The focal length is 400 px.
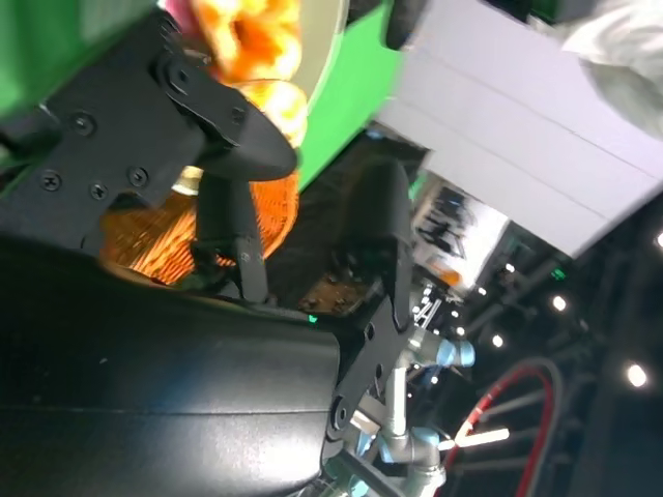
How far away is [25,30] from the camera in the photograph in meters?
0.232

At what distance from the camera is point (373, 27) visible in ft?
2.424
